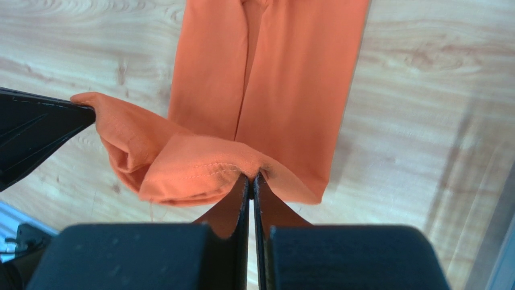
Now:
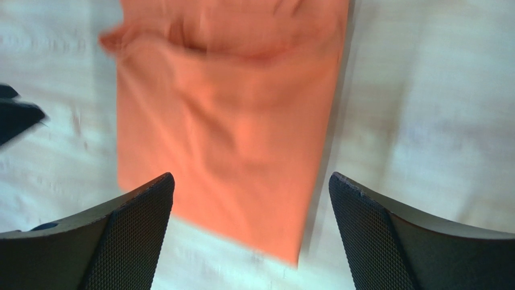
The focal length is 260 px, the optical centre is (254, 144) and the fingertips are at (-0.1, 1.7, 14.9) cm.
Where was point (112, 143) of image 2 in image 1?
[155, 89]
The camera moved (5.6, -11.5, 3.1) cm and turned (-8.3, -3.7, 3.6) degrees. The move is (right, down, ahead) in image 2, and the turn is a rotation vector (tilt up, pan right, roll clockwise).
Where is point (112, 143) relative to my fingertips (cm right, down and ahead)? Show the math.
Same point in image 1: (155, 89)
Lens distortion: small
With the camera's turn undone = (155, 89) rotated by (8.3, 3.7, -3.6) degrees = (166, 56)
Disparity in y = 56 - 143 = -87 px
Pixels from centre = 56 - 144 = -88 px
Depth = (focal length * move down - pixels from centre * move ahead) / disparity = (260 * (-11.5) - (-88) * 3.1) / (-87) = (-2990 - (-272.8)) / (-87) = -2717.2 / (-87) = 31.2 cm
Right of the camera ≈ -17.2 cm
Down from the camera ≈ -0.1 cm
Offset = (right, down, depth) - fingertips = (-17.2, -0.1, 31.2) - (-0.1, 1.7, 14.9) = (-17.1, -1.8, 16.3) cm
Between the fingers? no
